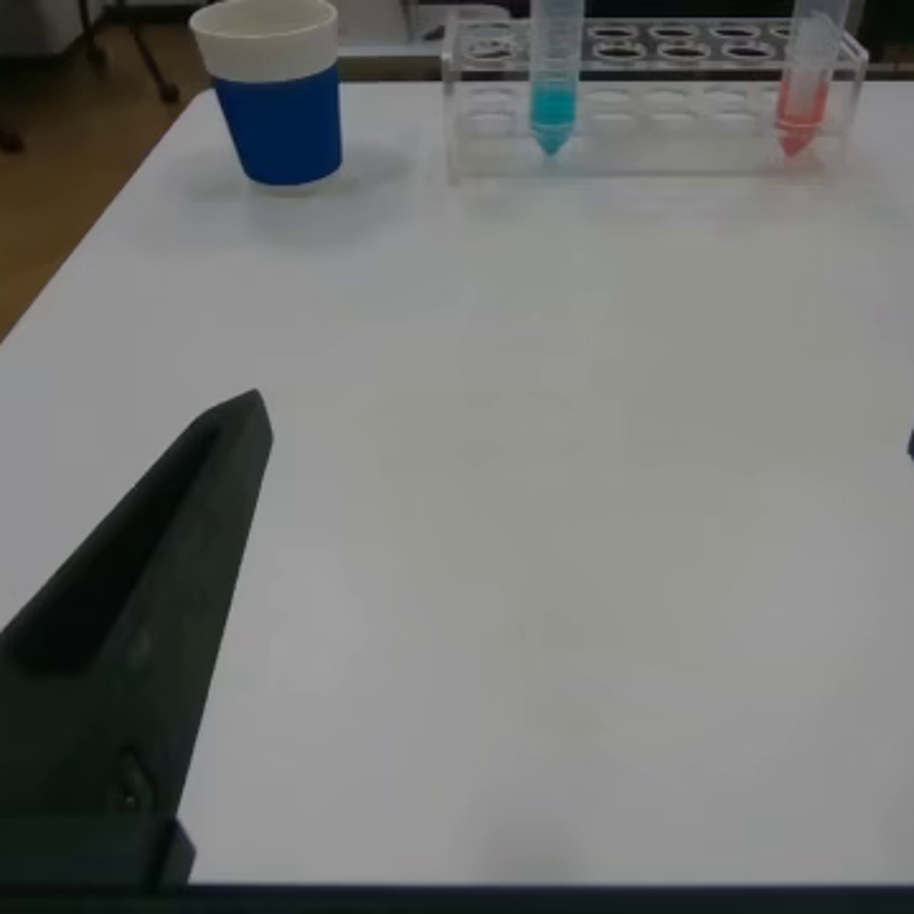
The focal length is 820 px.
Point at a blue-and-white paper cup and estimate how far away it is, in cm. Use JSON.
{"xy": [267, 39], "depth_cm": 41.0}
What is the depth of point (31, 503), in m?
0.304
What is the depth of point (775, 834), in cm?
21.9
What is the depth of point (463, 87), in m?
0.547
